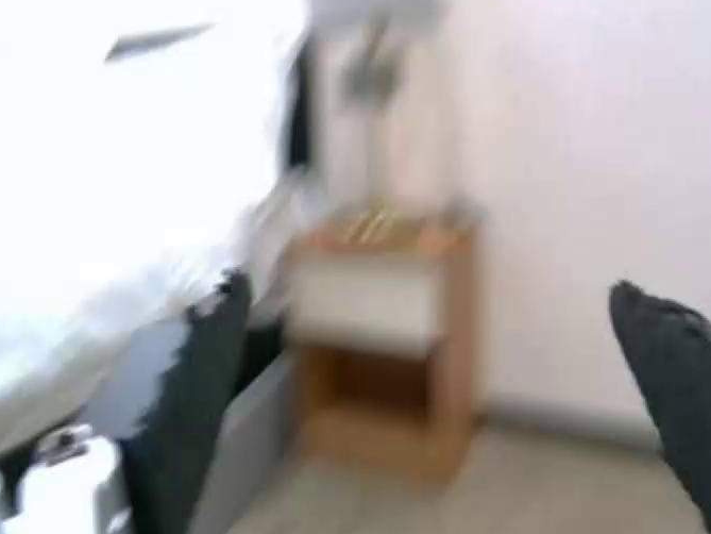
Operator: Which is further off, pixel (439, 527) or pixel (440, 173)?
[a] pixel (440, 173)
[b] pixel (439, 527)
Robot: [a] pixel (440, 173)
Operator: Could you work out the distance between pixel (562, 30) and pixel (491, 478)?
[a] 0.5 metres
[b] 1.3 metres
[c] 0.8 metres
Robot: [c] 0.8 metres
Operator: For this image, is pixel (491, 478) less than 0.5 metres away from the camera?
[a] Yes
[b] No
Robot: [b] No
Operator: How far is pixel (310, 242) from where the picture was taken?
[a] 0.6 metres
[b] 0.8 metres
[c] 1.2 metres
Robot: [c] 1.2 metres
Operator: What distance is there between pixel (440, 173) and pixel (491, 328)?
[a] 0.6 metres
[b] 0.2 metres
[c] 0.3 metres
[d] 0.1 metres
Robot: [c] 0.3 metres
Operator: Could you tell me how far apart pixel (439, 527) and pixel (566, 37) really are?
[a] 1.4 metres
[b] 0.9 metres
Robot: [b] 0.9 metres
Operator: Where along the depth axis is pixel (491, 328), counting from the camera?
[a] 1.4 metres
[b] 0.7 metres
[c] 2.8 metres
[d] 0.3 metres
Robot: [a] 1.4 metres
